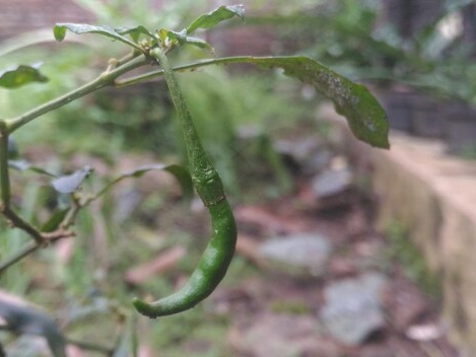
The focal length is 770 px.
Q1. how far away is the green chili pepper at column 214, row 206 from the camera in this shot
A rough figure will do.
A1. 23 centimeters.

